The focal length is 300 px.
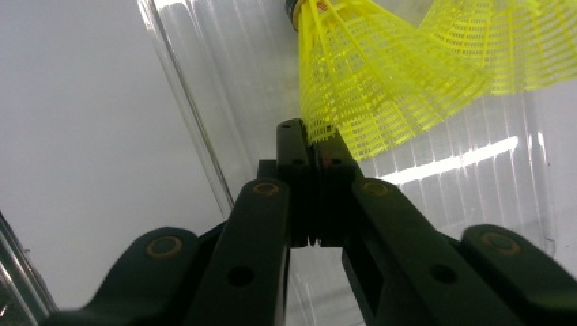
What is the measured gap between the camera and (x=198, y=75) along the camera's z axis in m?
0.133

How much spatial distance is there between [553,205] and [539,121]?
0.051 meters

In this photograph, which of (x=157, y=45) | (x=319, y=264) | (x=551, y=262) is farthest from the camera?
(x=319, y=264)

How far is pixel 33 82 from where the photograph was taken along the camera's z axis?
0.127m

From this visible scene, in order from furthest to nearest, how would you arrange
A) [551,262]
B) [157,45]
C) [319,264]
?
[319,264]
[157,45]
[551,262]

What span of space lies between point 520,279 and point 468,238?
0.039 feet

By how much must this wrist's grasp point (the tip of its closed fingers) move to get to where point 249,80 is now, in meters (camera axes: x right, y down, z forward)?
(-0.023, -0.033, 0.028)

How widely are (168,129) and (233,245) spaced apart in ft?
0.308

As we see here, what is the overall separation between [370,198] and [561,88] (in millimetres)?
152

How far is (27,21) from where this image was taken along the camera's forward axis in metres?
0.122

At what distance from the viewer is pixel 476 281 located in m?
0.051

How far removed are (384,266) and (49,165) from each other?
15.0cm

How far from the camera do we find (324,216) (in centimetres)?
8.8

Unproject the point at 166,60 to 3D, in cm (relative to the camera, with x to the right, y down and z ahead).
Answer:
(-5.4, -4.6, 13.0)

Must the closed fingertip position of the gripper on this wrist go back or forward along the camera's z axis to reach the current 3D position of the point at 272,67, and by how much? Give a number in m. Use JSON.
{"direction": "forward", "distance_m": 0.028}

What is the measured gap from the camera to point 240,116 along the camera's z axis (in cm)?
13.9

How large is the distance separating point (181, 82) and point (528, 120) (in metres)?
0.178

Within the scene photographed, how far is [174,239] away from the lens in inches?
2.51

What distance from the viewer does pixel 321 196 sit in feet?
0.283

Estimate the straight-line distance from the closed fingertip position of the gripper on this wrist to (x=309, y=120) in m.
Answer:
0.012

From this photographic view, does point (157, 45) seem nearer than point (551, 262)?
No

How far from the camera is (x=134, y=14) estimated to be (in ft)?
0.411

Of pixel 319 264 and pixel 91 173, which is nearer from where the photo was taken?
pixel 91 173

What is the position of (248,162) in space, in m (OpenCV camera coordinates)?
(-0.020, -0.001, 0.143)

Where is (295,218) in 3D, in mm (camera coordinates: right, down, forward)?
(2, 16, 88)

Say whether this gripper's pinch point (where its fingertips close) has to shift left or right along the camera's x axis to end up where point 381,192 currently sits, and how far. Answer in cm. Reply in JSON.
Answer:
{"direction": "right", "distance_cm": 2.0}

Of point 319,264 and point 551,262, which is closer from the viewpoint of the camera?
point 551,262
